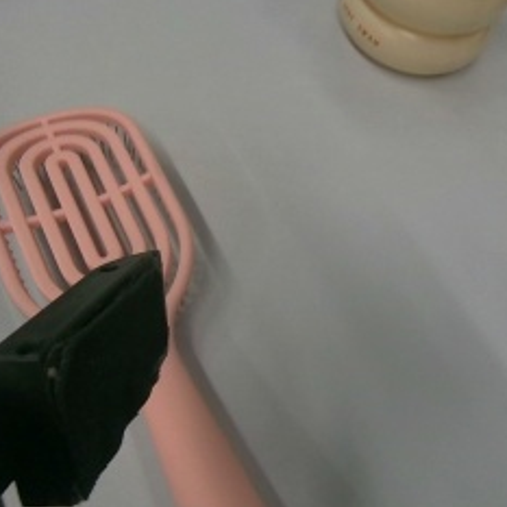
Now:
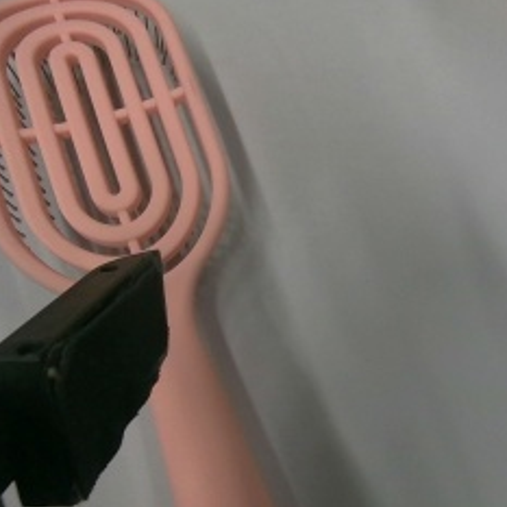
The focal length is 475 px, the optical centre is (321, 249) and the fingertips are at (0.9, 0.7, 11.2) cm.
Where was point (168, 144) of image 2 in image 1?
[141, 216]
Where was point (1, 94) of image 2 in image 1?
[10, 194]
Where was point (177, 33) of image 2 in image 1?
[142, 135]
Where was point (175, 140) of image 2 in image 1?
[147, 212]
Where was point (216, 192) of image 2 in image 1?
[183, 248]
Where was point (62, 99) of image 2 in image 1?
[57, 192]
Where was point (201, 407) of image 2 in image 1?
[190, 419]
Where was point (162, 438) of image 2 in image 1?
[159, 448]
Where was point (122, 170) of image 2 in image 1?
[108, 239]
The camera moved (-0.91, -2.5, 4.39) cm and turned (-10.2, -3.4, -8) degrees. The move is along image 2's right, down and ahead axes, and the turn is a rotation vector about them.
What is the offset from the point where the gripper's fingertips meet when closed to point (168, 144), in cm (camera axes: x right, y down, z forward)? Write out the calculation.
Match in image 1: (141, 216)
Lens distortion: small
With the camera's turn undone = (141, 216) rotated by (10.2, 3.4, 8) degrees = (179, 107)
Parallax in y = 107 - 144 = -37 px
Pixels from centre = 107 - 249 = -142 px
Depth = (focal length × move down - pixels from centre × move ahead) / parallax = (475 × (-2.5) - (-142) × 4.39) / (-37) = (-1187.5 - (-623.38)) / (-37) = -564.12 / (-37) = 15.2 cm
Right of the camera = (x - centre x) × depth / focal length = (168 - 321) × 15.2 / 475 = -4.9 cm
Down from the camera = (y - centre y) × depth / focal length = (144 - 249) × 15.2 / 475 = -3.4 cm
From the fingertips = (right, down, depth) - fingertips = (-4.9, -3.4, 15.2) - (0.9, 0.7, 11.2) = (-5.8, -4.1, 4.0) cm
Between the fingers? no
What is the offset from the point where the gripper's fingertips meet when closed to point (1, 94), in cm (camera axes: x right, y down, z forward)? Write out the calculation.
Match in image 1: (10, 194)
Lens distortion: small
With the camera's turn undone = (10, 194) rotated by (10.2, 3.4, 8) degrees = (53, 67)
Parallax in x = 53 - 1 = 52 px
Pixels from centre = 53 - 321 = -268 px
Depth = (focal length × move right - pixels from centre × move ahead) / parallax = (475 × (-0.91) - (-268) × 4.39) / 52 = (-432.25 - (-1176.52)) / 52 = 744.27 / 52 = 14.3 cm
Right of the camera = (x - centre x) × depth / focal length = (1 - 321) × 14.3 / 475 = -9.6 cm
Down from the camera = (y - centre y) × depth / focal length = (94 - 249) × 14.3 / 475 = -4.7 cm
From the fingertips = (right, down, depth) - fingertips = (-9.6, -4.7, 14.3) - (0.9, 0.7, 11.2) = (-10.5, -5.4, 3.1) cm
Between the fingers? no
